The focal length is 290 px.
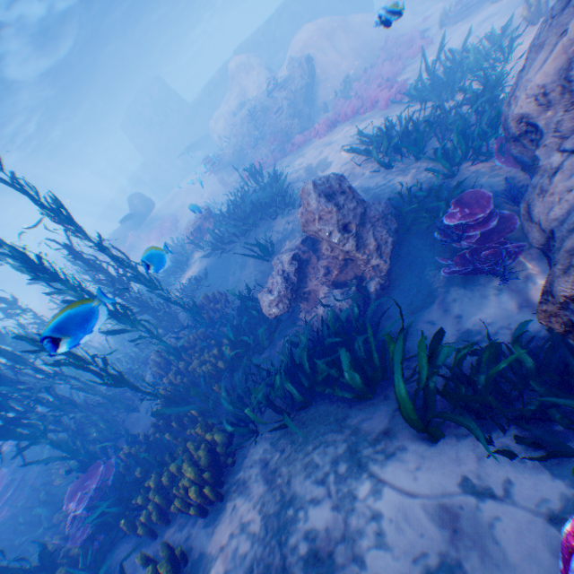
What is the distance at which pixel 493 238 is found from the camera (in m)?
5.14

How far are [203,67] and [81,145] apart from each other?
45573mm

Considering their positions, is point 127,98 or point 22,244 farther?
point 22,244

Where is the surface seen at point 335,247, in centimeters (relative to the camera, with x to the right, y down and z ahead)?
(106, -87, 625)

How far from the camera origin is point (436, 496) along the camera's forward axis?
2.86 m

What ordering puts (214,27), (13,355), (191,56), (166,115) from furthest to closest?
(191,56), (214,27), (166,115), (13,355)

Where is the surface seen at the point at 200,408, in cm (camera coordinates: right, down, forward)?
(-195, 273, 646)

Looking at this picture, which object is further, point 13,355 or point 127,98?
point 127,98

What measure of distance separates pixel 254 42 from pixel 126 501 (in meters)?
34.8

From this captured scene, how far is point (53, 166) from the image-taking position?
36.8 meters

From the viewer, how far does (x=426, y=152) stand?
26.3 feet

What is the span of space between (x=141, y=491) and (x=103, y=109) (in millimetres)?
43120

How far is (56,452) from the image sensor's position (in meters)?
9.09

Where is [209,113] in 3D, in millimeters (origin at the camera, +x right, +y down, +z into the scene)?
(-8401, -18793, 31078)

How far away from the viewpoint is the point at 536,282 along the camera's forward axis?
184 inches

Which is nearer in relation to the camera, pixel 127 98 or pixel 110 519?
pixel 110 519

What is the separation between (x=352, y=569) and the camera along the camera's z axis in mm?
2635

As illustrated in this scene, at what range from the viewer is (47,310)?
18000mm

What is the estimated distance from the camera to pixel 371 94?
12.1 metres

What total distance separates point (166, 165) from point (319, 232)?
35984 mm

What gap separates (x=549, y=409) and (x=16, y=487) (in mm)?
12885

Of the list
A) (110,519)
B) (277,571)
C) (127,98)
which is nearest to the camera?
(277,571)

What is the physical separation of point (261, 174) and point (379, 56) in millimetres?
10707
